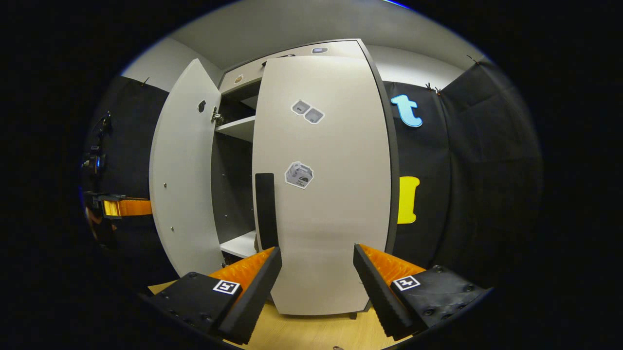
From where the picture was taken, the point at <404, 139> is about 29.9 in away.
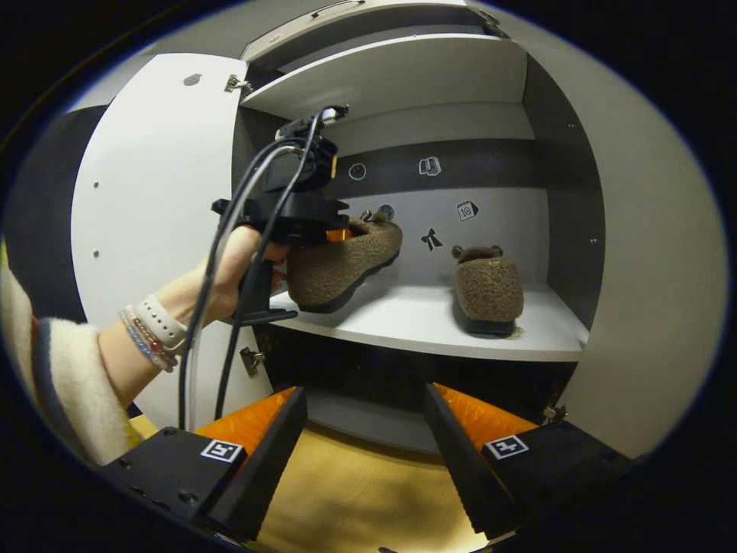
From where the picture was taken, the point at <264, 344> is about 16.2 in away.
